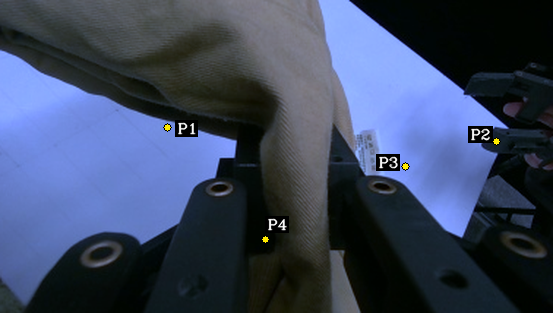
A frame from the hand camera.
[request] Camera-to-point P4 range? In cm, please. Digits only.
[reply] 8.7
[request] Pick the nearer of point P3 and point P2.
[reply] point P2
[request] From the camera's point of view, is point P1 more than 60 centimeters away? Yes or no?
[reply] no
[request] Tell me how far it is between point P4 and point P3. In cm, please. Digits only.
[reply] 33.2
